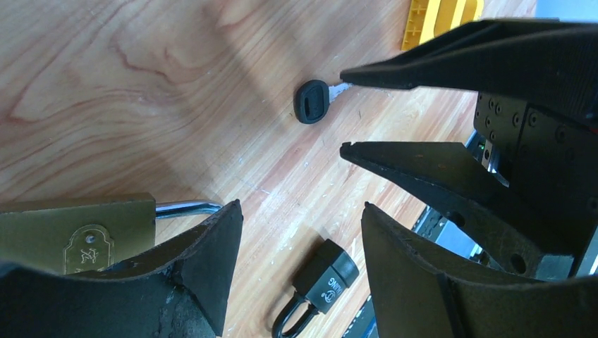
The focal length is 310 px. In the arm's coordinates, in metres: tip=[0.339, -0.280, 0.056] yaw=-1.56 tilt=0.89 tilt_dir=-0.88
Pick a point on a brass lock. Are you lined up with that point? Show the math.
Brass lock: at (67, 236)
Spot straight below the gripper: (247, 179)
Error right in the image ≈ -0.088 m
Error up in the image ≈ 0.008 m (as if seen from straight overhead; perspective puts the point's pixel below the landing spot)
Image right, in the arm's axes = (cos(yaw), sin(yaw)) = (cos(-1.56), sin(-1.56)) = (0.011, -1.000)
Image up, in the arm's axes = (-sin(yaw), cos(yaw)) = (1.000, 0.011)
Move = error right × image right + error up × image up = -0.088 × (0.011, -1.000) + 0.008 × (1.000, 0.011) = (0.007, 0.088) m
Target = tip + move = (0.339, -0.280) + (0.007, 0.088) = (0.346, -0.192) m
Distance to move = √(0.007² + 0.088²) = 0.088 m
Lined up (within 0.02 m)? 0.088 ≥ 0.02, so no
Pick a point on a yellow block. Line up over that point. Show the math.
Yellow block: at (432, 24)
Spot straight below the gripper: (247, 179)
Error right in the image ≈ 0.174 m
Error up in the image ≈ 0.093 m
Image right, in the arm's axes = (cos(yaw), sin(yaw)) = (cos(-1.56), sin(-1.56)) = (0.011, -1.000)
Image up, in the arm's axes = (-sin(yaw), cos(yaw)) = (1.000, 0.011)
Move = error right × image right + error up × image up = 0.174 × (0.011, -1.000) + 0.093 × (1.000, 0.011) = (0.095, -0.173) m
Target = tip + move = (0.339, -0.280) + (0.095, -0.173) = (0.434, -0.453) m
Distance to move = √(0.095² + (-0.173)²) = 0.197 m
Already lined up (within 0.02 m)? 0.197 ≥ 0.02, so no
